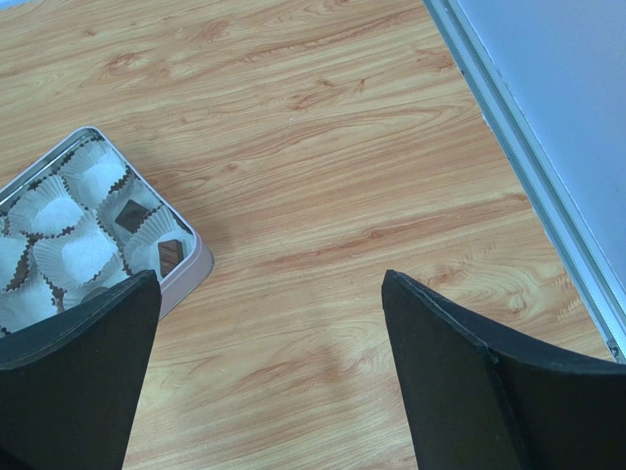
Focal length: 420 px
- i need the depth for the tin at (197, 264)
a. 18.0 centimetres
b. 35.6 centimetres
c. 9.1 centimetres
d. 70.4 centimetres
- b.
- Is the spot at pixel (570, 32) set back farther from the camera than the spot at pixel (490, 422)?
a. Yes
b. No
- a.
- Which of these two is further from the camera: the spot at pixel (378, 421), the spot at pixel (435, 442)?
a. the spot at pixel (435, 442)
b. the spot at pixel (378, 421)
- b.
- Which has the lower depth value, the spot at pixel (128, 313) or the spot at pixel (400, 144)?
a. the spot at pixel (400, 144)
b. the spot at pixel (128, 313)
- b.
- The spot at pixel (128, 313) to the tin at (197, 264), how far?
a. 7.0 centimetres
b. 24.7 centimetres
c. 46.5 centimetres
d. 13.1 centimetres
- b.
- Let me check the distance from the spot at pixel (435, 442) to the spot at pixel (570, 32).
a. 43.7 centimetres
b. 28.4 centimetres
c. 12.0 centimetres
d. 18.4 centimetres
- a.
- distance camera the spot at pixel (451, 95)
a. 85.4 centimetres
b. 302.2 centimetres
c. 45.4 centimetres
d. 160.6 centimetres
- c.
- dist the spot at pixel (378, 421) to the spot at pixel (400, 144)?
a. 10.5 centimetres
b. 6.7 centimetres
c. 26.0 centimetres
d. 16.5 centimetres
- c.
